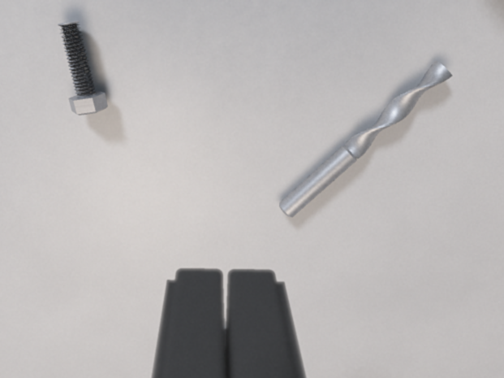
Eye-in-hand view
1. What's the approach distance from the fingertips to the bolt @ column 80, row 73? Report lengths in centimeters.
10.3 cm.
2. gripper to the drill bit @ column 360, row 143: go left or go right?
Right.
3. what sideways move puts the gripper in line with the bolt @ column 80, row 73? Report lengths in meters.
0.052 m to the left.
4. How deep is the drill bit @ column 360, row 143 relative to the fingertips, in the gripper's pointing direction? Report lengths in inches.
4.3 in.
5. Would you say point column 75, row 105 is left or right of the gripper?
Left.
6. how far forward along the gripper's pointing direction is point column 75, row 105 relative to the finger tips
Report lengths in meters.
0.099 m.
